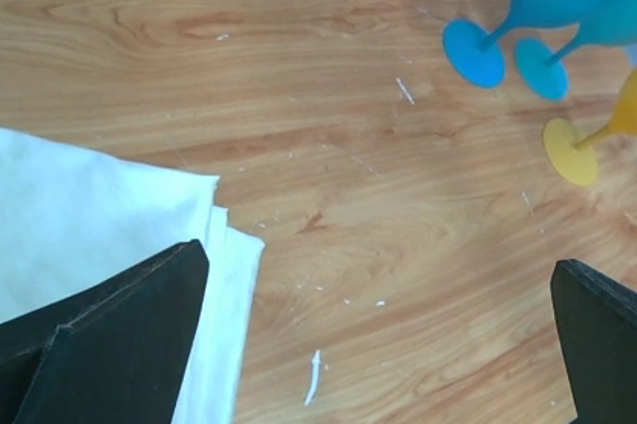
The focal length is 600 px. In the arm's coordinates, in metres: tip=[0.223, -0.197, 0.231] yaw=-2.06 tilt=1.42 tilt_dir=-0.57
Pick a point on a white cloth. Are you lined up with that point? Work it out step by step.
White cloth: at (5, 221)
Where the gripper would land if it went straight down: (165, 402)
Gap right in the picture ≈ -0.098 m
Gap up in the picture ≈ 0.072 m
Picture right, in the arm's axes = (cos(yaw), sin(yaw)) = (cos(-2.06), sin(-2.06)) = (-0.470, -0.883)
Picture up, in the arm's axes = (-sin(yaw), cos(yaw)) = (0.883, -0.470)
Move = gap right × picture right + gap up × picture up = -0.098 × (-0.470, -0.883) + 0.072 × (0.883, -0.470) = (0.110, 0.053) m
Goal = tip + move = (0.223, -0.197) + (0.110, 0.053) = (0.333, -0.144) m
Length of the move = √(0.110² + 0.053²) = 0.122 m
Lined up (within 0.02 m)? 0.122 ≥ 0.02, so no
